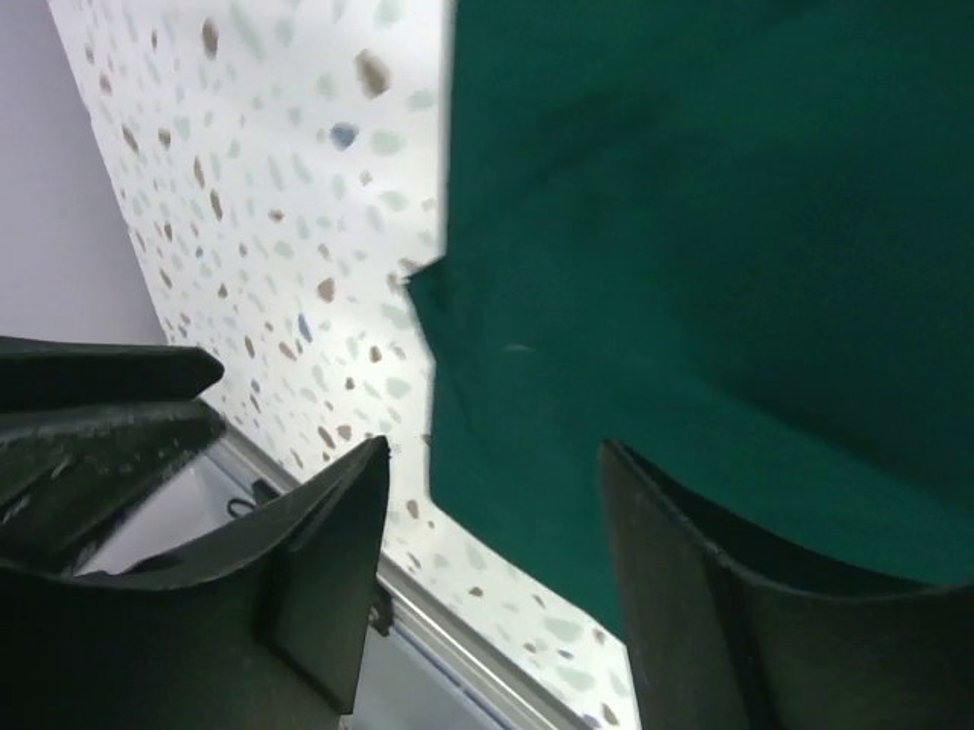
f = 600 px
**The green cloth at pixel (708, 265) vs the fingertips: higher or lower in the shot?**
Higher.

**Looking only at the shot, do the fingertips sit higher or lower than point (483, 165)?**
Lower.

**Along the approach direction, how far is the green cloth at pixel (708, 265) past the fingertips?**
53 mm.

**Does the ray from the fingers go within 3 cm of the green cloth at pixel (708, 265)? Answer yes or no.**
No.

